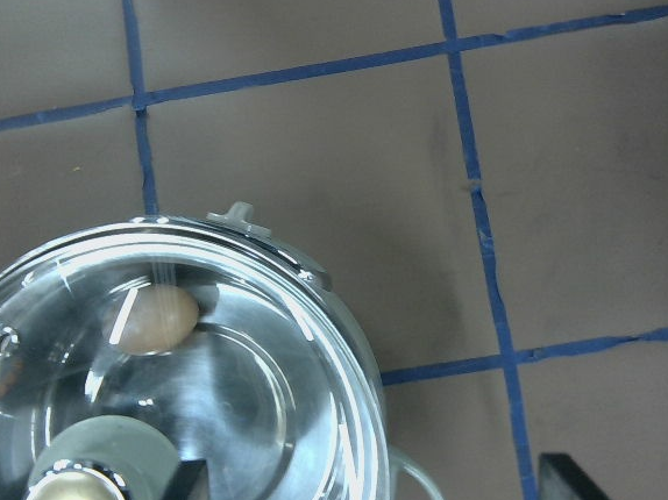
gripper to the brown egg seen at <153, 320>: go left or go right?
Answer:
left
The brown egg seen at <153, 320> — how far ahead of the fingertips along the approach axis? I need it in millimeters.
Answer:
174 millimeters
